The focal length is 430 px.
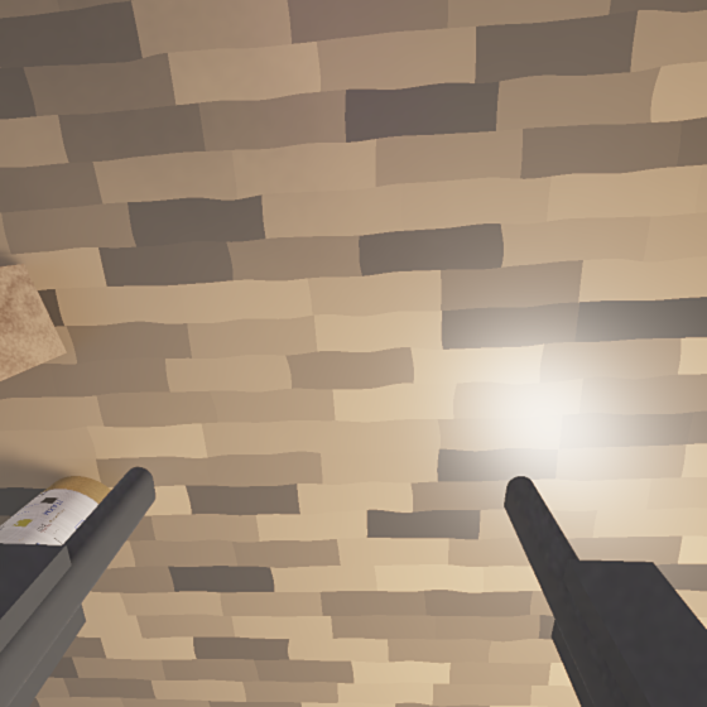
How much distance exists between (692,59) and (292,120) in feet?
0.633

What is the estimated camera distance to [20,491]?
0.299 m

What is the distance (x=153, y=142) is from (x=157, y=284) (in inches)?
2.98

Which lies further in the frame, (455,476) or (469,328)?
(455,476)

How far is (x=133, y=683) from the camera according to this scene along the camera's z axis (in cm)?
35.0

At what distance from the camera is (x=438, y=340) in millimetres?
250

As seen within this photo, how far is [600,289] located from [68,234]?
29.9 cm

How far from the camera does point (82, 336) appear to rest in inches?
10.31

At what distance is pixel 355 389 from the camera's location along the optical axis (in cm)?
26.2

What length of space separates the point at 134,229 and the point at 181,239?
0.087ft

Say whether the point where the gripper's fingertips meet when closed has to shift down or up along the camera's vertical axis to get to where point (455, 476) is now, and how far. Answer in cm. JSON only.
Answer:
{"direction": "down", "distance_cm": 3.6}

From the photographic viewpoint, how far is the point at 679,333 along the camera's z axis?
0.241 m

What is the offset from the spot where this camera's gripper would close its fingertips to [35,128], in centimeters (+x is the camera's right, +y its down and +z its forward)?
(-16.0, -16.2, 9.4)

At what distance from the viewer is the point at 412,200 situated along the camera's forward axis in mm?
228

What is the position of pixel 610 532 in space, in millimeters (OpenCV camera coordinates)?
(169, 117, 283)

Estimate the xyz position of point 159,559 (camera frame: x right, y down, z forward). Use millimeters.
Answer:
(-140, 149, 310)

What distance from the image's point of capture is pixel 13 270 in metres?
0.242

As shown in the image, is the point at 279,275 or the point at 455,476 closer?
the point at 279,275

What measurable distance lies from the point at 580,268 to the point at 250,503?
25.0 cm

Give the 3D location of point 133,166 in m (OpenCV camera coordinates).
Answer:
(-0.118, -0.101, 0.231)

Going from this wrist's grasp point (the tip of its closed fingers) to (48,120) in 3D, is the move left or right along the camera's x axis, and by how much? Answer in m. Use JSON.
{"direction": "left", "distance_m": 0.153}

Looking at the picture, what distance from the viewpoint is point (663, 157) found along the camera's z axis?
0.216 m

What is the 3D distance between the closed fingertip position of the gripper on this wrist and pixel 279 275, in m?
0.144

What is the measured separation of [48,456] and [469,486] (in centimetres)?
28.0
